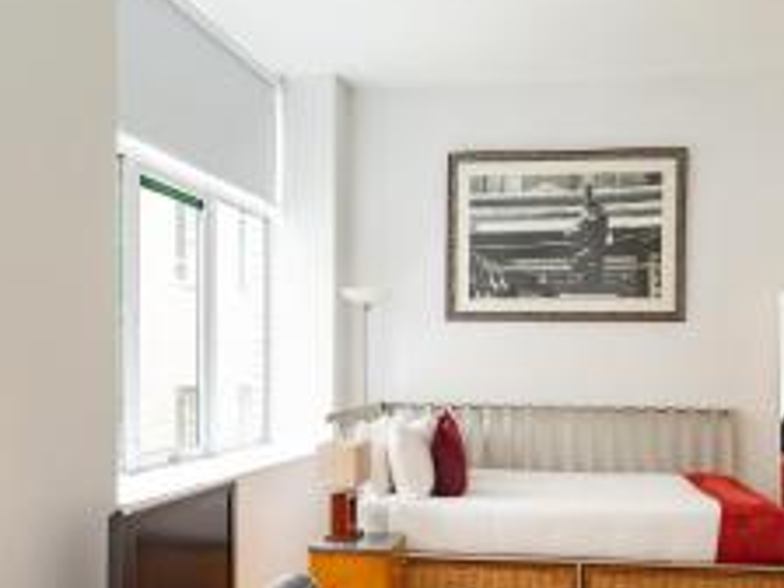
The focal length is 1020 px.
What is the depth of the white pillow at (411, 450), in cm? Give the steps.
Edge pixels: (411, 412), (408, 498)
Real span ≈ 40.9 cm
Span in the image = √((411 − 408)² + (498 − 412)²) = 86 px
Depth = focal length × real span / span in the image = 1020 × 40.9 / 86 = 485.1 cm
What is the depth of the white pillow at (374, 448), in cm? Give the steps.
Edge pixels: (377, 414), (377, 492)
Real span ≈ 37.6 cm
Span in the image = 492 − 414 = 78 px
Depth = focal length × real span / span in the image = 1020 × 37.6 / 78 = 491.7 cm
